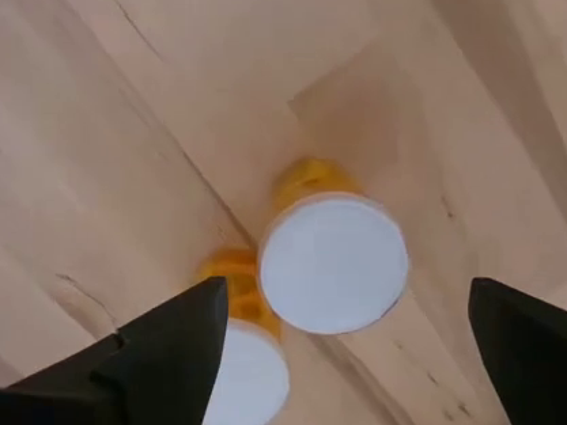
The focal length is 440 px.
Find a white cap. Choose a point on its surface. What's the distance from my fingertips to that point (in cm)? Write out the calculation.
Where the fingertips would meet: at (355, 292), depth ≈ 10.9 cm
White cap: at (335, 258), depth ≈ 13.0 cm
Forward = object depth − fingertip depth = 13.0 − 10.9 = 2.1 cm
Right of the fingertips ≈ -0.4 cm
Down from the fingertips ≈ -0.6 cm
Distance = √(forward² + right² + down²) = √(2.1² + (-0.4)² + (-0.6)²) = 2.2 cm
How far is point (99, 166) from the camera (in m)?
0.183
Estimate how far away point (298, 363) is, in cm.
22.5
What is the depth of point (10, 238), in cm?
19.1
